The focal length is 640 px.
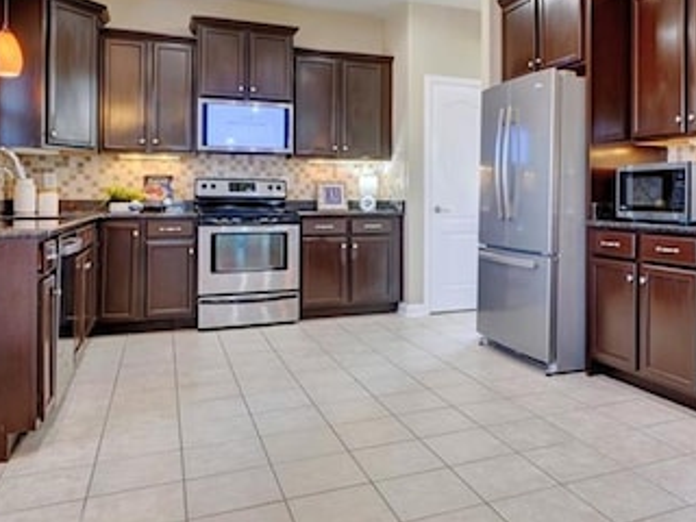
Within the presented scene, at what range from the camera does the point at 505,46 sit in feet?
14.6

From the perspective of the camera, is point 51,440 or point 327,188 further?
point 327,188

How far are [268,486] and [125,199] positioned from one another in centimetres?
364

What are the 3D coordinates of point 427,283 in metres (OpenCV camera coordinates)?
(0.73, 0.19, 5.71)

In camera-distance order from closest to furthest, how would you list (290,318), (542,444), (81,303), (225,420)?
(542,444)
(225,420)
(81,303)
(290,318)

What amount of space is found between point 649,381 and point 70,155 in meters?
4.73

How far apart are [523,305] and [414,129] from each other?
2.28 m

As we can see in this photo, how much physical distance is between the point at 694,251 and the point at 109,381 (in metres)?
3.26

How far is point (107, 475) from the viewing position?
2.73m

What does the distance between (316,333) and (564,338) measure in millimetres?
2018

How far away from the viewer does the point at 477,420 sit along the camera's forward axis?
10.1 ft

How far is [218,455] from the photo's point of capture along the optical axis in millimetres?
2859

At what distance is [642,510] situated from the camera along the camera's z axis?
215 cm

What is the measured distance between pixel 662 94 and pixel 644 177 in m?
0.52

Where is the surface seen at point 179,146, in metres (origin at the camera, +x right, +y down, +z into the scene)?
(-1.35, -0.97, 5.55)

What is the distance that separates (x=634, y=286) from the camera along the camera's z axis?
333 cm

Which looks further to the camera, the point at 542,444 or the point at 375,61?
the point at 375,61

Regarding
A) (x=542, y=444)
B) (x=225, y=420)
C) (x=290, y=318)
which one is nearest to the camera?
(x=542, y=444)

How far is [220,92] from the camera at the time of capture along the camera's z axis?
5496mm

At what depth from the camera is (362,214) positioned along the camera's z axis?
5.62 meters

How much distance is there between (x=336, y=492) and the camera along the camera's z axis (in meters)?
2.45

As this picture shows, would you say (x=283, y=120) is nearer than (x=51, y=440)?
No

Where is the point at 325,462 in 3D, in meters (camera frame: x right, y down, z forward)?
(-0.07, 0.79, 2.72)
